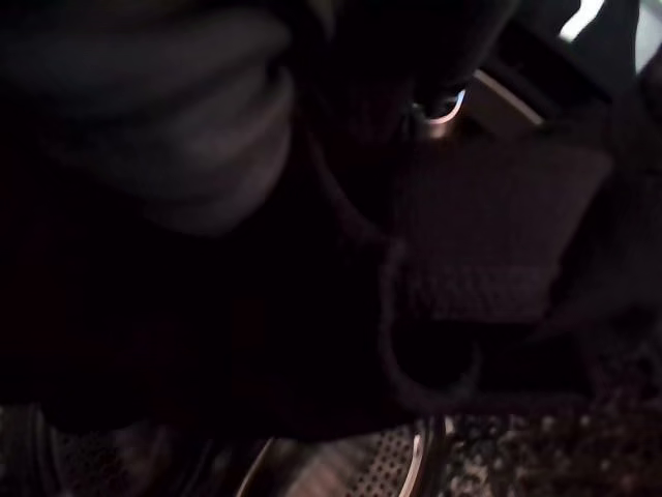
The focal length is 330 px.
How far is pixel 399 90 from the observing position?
0.268ft

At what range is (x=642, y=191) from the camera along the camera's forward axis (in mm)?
62

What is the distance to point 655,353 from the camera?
7.1cm

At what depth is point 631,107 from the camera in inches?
3.14

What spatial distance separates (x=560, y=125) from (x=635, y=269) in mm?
51

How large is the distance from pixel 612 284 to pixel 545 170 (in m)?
0.03

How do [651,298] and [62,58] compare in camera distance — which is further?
[651,298]

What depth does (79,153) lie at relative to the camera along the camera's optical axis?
6.1 centimetres

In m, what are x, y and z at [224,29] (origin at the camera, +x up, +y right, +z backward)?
(0.033, -0.013, -0.046)

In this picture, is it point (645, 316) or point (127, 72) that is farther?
point (645, 316)

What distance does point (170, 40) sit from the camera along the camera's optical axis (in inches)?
1.75

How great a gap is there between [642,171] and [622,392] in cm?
5.3

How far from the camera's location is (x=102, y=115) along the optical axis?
51mm

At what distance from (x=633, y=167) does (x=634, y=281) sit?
0.096ft

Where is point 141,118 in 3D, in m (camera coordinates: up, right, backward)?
(0.023, -0.028, -0.052)

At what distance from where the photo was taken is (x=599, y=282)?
67mm

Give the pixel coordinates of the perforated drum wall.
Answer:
[362,466]
